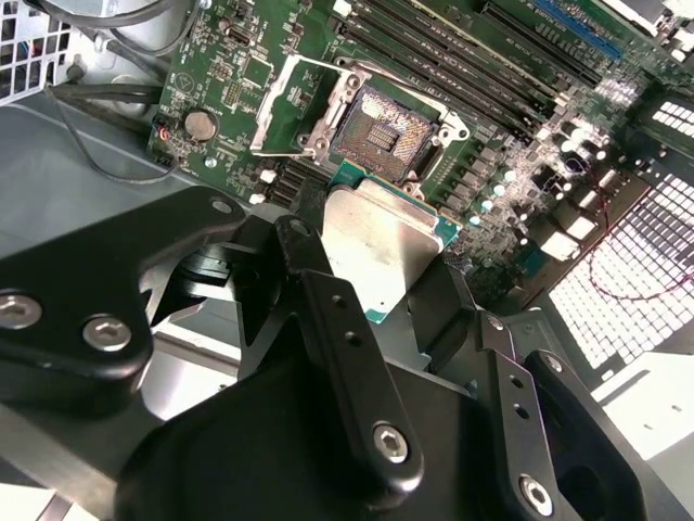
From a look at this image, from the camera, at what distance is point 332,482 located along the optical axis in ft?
0.204

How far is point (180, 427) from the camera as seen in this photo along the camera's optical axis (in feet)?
0.199

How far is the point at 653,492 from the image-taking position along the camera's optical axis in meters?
0.084

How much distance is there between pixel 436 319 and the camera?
13.5 centimetres

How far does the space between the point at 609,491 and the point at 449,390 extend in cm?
3.8

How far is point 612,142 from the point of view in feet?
0.963

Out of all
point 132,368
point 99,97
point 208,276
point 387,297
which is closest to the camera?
point 132,368

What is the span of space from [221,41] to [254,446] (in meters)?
0.267

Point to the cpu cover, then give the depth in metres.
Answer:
(269,110), 0.287 metres

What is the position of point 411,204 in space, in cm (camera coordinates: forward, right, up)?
(13.8, 2.1, 1.7)

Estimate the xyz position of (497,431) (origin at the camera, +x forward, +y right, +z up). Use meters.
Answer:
(0.078, 0.028, -0.032)

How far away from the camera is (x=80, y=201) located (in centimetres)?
24.1

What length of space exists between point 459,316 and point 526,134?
0.202 meters

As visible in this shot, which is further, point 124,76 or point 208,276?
point 124,76

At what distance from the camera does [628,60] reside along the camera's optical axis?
25.9 cm

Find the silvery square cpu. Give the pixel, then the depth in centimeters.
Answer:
[380, 245], 14.3 centimeters

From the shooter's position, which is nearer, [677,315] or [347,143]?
[677,315]

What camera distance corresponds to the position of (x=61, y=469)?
56 millimetres

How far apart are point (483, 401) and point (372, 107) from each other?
23.2 centimetres
